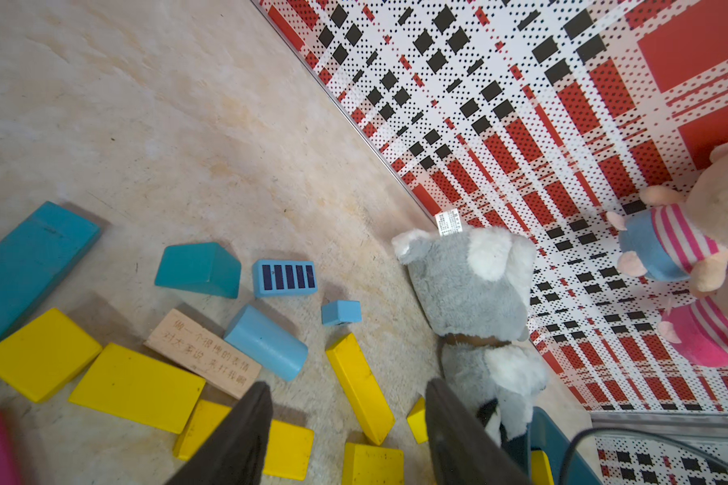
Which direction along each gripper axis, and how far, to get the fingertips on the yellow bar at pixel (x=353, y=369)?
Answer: Right: 0.006 m, down: 0.130 m, forward: 0.115 m
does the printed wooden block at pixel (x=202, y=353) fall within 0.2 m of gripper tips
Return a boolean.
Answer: True
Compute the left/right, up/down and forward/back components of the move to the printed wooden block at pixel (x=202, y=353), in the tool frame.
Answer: Left: 0.099 m, down: 0.061 m, forward: 0.071 m
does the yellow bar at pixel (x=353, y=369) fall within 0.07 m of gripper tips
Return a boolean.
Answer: False
